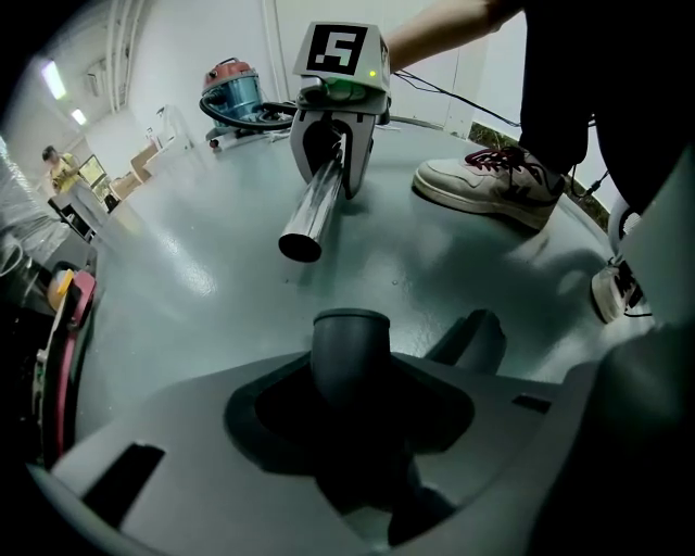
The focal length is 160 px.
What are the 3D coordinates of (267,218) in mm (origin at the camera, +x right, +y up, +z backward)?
(-116, 80, -216)

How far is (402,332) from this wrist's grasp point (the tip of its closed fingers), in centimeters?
4.2

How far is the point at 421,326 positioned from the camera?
0.131 metres

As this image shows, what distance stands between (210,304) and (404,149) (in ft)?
1.762

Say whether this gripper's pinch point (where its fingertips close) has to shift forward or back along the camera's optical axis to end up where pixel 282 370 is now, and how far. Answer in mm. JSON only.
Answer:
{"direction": "back", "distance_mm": 30}

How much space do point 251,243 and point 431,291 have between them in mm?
217

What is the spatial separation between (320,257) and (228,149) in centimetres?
84.5

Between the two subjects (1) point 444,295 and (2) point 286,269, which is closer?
(1) point 444,295

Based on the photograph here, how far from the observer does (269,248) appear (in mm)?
184

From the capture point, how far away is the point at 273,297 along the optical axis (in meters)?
0.150

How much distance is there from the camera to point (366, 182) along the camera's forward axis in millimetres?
262

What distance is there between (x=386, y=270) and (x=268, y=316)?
12.1cm

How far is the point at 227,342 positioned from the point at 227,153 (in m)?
0.778

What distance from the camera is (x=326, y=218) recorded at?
13.9 centimetres

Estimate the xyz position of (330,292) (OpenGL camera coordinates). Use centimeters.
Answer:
(-1.6, -1.7, -15.1)

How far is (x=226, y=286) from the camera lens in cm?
15.7

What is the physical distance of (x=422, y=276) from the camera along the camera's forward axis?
0.519 ft

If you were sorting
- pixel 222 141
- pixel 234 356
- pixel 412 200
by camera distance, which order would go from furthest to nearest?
pixel 222 141
pixel 412 200
pixel 234 356

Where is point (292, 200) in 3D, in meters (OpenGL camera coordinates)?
(-0.087, 0.116, -0.238)

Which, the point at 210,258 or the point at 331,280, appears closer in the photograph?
the point at 331,280

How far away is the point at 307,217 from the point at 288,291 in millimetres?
72

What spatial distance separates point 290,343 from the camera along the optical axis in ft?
0.413

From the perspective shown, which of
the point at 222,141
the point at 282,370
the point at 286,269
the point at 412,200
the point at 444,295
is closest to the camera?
the point at 282,370

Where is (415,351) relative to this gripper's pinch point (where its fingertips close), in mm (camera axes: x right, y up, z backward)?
(46, -9, -9)

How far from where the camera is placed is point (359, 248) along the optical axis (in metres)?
0.180

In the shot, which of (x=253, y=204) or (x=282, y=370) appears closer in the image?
(x=282, y=370)

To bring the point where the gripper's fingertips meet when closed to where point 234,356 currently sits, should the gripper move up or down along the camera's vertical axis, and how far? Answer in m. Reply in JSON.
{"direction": "down", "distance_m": 0.020}
